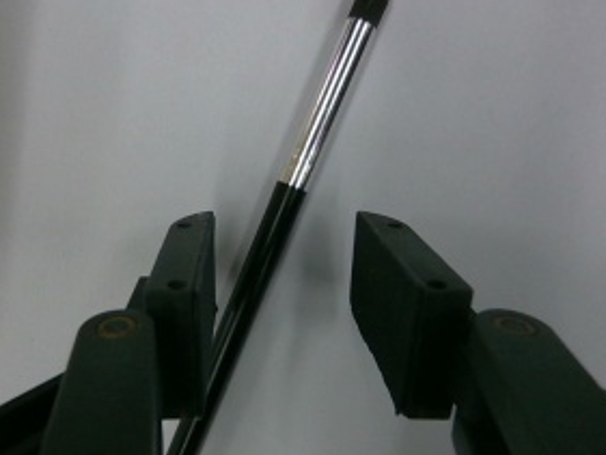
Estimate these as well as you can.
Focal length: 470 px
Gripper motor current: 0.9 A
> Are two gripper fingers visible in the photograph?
Yes, two are visible.
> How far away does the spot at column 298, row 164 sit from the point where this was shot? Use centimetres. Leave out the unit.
11.5
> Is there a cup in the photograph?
No, there is no cup in view.
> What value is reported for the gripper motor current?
It is 0.9 A.
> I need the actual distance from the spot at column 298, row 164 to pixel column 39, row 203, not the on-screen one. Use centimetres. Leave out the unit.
6.7
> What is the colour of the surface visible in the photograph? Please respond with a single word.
Grey
